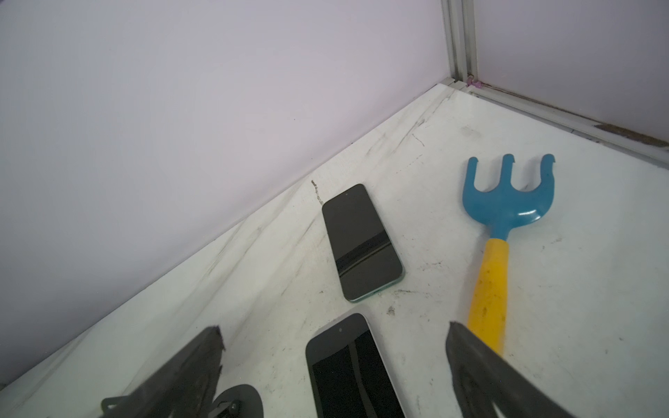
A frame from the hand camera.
- jaw tip to the blue rake seen at <507, 210> distance (centimetres): 20.5
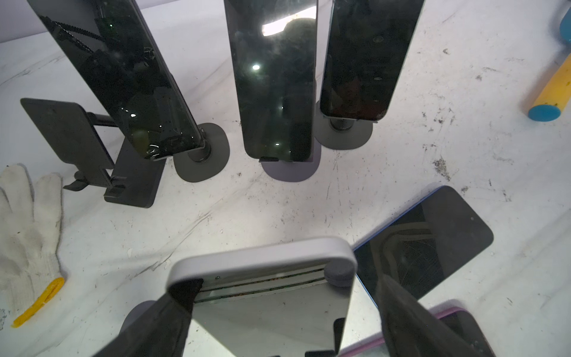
- jaw tip to the cased phone seen at <263, 256> distance (centimetres): 3.7
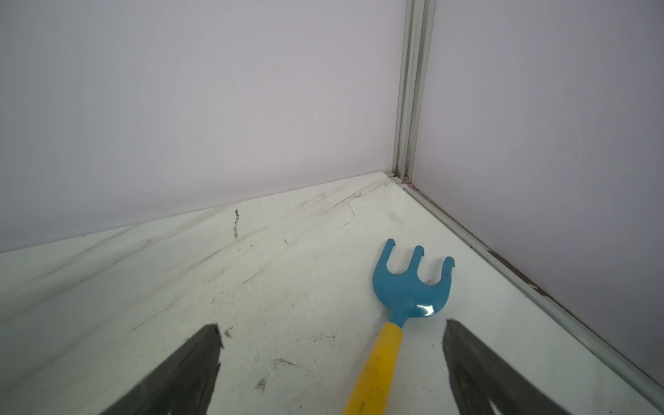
- jaw tip to the rake seen at <409, 291> distance (centimetres): 14.5
